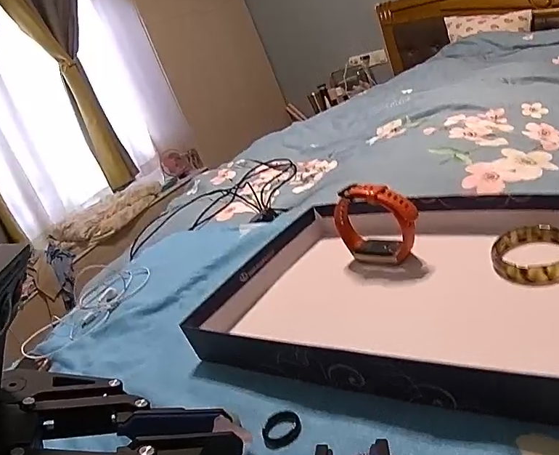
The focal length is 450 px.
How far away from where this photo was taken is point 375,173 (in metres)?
0.683

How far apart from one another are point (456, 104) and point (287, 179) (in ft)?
1.413

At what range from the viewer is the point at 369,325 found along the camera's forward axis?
0.277 m

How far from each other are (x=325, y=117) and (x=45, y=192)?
174.2 cm

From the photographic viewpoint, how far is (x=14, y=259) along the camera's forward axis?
0.571ft

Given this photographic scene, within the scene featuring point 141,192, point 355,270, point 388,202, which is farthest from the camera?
point 141,192

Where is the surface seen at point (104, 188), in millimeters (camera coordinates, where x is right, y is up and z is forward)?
(-1089, 291, 2648)

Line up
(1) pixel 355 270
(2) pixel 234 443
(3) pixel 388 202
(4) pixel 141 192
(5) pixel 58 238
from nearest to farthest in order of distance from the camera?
(2) pixel 234 443 < (3) pixel 388 202 < (1) pixel 355 270 < (5) pixel 58 238 < (4) pixel 141 192

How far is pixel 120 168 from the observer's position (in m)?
2.626

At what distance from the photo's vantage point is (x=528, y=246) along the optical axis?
0.283 metres

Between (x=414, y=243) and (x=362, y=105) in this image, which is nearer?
(x=414, y=243)

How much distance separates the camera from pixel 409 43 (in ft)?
7.411

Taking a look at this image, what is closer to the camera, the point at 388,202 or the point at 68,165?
the point at 388,202

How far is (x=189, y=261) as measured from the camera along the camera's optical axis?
522 millimetres

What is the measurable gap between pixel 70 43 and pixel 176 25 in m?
0.646

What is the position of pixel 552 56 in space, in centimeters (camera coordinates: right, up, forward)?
(99.5, 74.7, 142.9)

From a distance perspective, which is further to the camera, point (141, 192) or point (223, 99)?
point (223, 99)

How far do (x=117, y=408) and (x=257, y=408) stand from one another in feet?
0.273

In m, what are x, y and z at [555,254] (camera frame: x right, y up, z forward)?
(0.187, -0.009, 0.264)

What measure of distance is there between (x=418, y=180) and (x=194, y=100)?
7.544 feet

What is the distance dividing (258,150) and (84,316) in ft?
3.271

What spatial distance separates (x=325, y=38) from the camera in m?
2.696

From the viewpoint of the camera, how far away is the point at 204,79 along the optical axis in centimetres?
270.0
